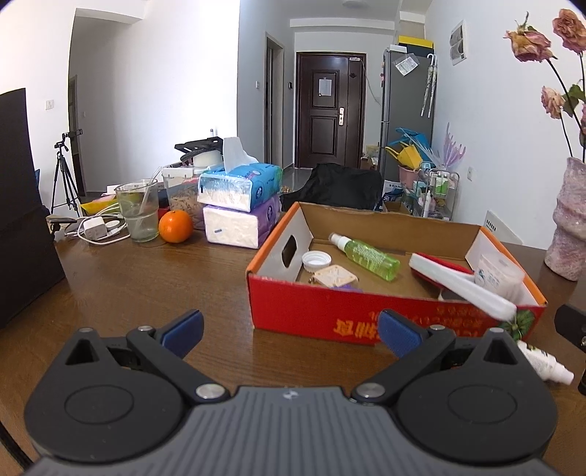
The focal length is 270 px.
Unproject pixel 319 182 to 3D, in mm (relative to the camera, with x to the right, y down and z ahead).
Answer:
(179, -403, 1755)

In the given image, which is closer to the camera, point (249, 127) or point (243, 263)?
point (243, 263)

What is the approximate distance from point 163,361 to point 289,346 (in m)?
0.21

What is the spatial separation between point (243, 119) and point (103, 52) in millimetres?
2488

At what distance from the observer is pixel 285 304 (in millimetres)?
256

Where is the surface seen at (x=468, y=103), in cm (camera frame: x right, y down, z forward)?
(127.1, -101.2, 147.2)

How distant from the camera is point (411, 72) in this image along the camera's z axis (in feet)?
7.43

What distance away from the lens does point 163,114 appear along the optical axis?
261.8 cm

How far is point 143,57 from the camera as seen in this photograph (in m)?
2.34

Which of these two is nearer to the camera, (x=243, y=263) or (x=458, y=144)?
(x=243, y=263)

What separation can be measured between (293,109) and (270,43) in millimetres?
1398

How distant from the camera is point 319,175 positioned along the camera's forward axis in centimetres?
175.6

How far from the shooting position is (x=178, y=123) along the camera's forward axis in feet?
8.61

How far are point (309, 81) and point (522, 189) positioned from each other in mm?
4131

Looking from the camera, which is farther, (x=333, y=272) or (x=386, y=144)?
(x=386, y=144)

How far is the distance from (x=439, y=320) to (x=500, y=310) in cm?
7.0

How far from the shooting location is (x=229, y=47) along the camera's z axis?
2158 mm

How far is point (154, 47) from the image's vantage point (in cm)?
226.4

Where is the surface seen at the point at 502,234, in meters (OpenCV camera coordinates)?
(1.030, -0.050, 1.050)

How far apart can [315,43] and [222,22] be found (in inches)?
89.97

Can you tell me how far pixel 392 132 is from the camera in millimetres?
2618

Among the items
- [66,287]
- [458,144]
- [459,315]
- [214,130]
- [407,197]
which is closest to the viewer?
[459,315]

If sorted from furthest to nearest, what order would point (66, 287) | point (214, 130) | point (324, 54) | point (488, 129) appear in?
point (324, 54)
point (214, 130)
point (488, 129)
point (66, 287)
